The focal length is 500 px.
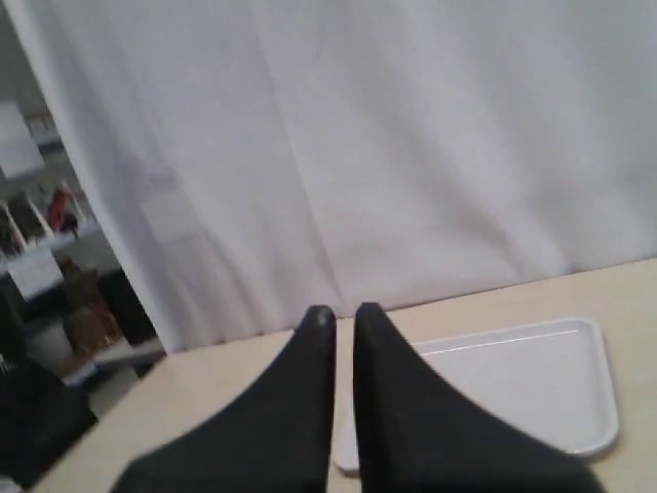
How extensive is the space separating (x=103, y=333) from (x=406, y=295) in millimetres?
2089

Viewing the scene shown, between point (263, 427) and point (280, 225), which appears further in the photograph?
point (280, 225)

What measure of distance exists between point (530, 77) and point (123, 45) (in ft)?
1.953

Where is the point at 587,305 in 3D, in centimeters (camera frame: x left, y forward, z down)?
(-31.1, 61.2, 9.5)

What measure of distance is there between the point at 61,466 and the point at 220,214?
1.458 feet

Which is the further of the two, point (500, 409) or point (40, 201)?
point (40, 201)

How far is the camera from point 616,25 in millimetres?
554

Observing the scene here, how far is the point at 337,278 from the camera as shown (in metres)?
0.830

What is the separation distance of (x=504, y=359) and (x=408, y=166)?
0.283m

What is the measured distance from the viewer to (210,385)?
825 mm

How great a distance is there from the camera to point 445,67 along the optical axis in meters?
0.635

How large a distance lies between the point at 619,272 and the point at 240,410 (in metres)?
0.701

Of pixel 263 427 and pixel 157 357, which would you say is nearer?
pixel 263 427

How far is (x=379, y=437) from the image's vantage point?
0.247ft

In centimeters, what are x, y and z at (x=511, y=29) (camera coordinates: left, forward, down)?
(-21.3, 59.2, -22.8)

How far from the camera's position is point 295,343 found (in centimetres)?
9.5

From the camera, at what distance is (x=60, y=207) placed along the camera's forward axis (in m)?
2.404

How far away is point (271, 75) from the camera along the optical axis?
2.376 ft

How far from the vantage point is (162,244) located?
0.937 metres

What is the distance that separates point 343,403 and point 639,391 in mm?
318

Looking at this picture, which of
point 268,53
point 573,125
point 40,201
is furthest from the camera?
point 40,201

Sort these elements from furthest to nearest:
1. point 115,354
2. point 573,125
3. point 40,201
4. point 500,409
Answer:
point 40,201 > point 115,354 > point 573,125 > point 500,409

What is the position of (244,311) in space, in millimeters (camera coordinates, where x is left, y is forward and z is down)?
(153, 935, 159)
